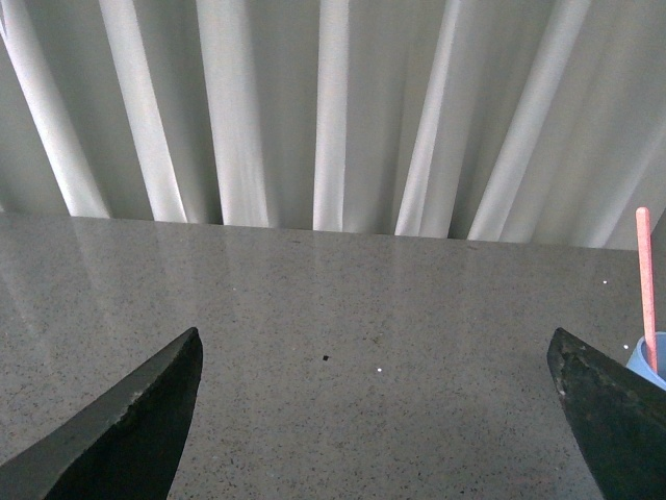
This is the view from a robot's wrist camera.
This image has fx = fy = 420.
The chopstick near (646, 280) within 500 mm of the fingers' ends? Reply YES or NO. YES
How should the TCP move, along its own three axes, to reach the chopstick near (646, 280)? 226 mm to the right, 100 mm down, 179 mm forward
